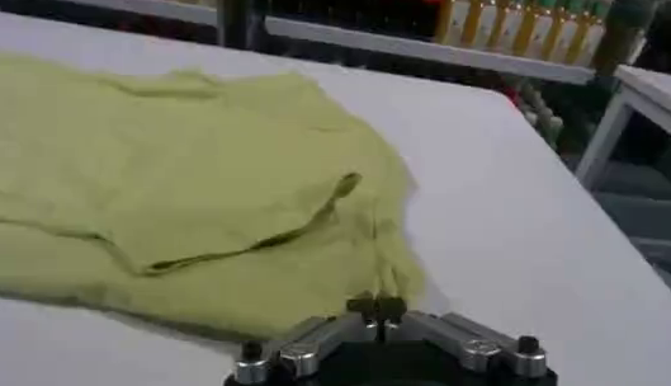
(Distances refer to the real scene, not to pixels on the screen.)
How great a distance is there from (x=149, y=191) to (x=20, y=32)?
407 mm

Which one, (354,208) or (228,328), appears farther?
(354,208)

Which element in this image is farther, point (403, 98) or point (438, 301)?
point (403, 98)

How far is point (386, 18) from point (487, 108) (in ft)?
1.973

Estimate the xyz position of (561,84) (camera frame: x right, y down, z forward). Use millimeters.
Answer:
(709, -340, 1283)

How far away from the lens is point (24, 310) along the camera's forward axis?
0.226 metres

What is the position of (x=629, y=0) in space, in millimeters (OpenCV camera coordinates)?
(724, -473, 1000)

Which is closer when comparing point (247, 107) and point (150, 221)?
point (150, 221)

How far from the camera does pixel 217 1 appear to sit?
98.3 centimetres

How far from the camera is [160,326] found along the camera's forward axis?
227 millimetres

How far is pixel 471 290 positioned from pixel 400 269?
2.08 inches

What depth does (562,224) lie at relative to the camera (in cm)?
36.3

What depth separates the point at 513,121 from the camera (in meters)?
0.559

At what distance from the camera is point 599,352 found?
0.805 feet

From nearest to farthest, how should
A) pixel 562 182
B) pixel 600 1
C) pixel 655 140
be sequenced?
pixel 562 182 < pixel 600 1 < pixel 655 140

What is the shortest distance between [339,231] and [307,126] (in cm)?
16.9

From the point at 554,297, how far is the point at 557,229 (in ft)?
0.311

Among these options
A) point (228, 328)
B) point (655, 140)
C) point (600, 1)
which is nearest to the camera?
point (228, 328)

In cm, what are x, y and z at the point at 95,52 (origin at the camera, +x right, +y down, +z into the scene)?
(-29.2, -17.0, 54.4)

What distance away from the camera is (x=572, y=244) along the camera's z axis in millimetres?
340

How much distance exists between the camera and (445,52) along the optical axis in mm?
1085

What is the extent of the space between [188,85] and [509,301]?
0.379 meters

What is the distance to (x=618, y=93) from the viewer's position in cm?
96.4
